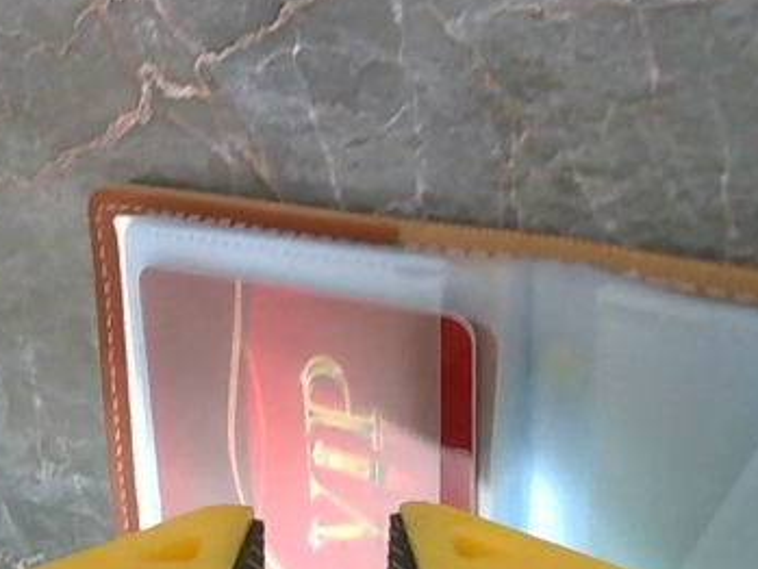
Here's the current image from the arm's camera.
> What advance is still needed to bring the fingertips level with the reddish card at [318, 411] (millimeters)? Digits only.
25
